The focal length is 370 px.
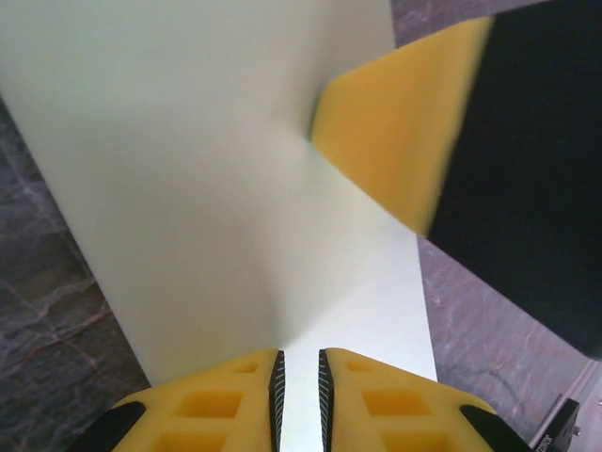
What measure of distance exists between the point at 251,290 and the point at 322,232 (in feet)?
0.081

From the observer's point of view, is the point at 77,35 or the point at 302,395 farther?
the point at 302,395

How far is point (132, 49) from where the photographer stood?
61mm

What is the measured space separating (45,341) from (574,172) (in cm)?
8.7

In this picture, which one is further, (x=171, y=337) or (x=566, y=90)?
(x=171, y=337)

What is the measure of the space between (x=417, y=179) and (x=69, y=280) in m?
0.062

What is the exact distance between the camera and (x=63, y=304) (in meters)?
0.063

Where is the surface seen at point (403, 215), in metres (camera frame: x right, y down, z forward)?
(0.019, -0.002, 0.064)

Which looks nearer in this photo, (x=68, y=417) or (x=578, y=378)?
(x=68, y=417)

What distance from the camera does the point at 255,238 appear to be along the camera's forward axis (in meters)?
0.086

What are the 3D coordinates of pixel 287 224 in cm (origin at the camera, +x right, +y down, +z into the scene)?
(-0.2, -0.1, 9.1)

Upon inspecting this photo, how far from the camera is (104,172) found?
0.063 meters

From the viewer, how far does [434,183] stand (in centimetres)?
6.1

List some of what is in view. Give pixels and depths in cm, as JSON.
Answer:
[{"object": "paper", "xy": [216, 169], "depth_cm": 7.6}]

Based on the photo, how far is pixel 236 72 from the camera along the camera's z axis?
0.242 ft

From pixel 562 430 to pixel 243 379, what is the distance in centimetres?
45.9

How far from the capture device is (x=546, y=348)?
290 mm

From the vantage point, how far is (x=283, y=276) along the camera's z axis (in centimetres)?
9.4
